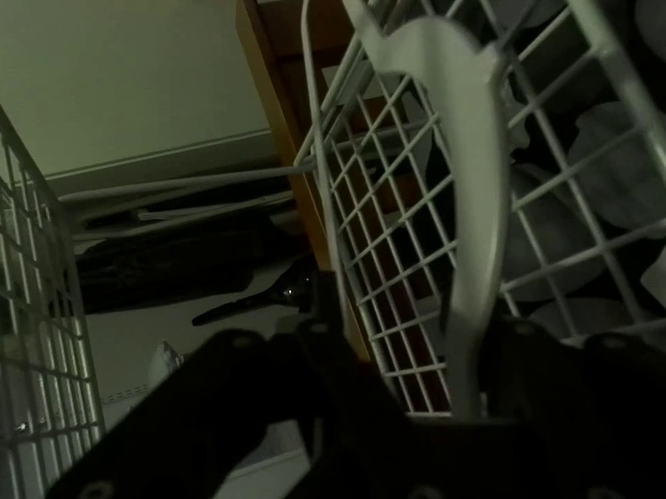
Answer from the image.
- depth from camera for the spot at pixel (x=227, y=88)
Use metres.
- Its depth is about 1.418 metres.
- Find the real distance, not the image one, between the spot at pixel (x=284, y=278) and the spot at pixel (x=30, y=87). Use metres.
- Just about 1.055 metres.
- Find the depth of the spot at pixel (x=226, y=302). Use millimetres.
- The camera is 1995 millimetres from the spot at pixel (x=226, y=302).
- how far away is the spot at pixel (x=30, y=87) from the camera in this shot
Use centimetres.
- Roughly 129.1 centimetres.
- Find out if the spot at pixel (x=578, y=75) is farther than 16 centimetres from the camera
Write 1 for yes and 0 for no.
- 1
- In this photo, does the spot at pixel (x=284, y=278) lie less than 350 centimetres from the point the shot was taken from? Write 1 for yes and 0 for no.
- 1
